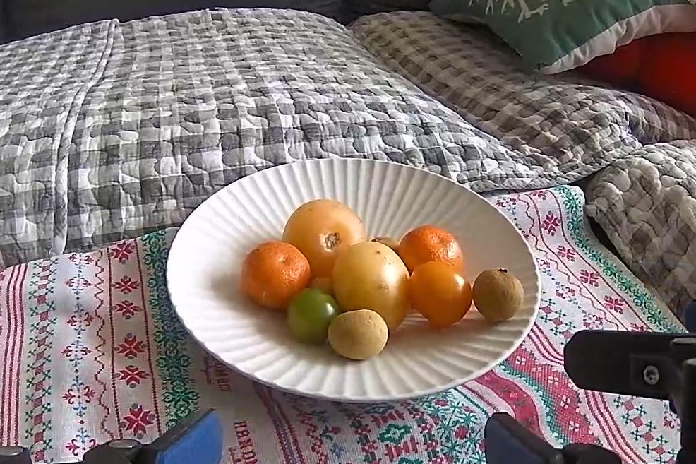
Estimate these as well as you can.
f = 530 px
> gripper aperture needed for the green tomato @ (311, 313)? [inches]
About 0.9 in.
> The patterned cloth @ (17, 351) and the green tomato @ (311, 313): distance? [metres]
About 0.178 m.
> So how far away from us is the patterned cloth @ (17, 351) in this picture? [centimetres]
About 26.3 cm.
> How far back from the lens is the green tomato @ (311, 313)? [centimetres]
About 26.5 cm.
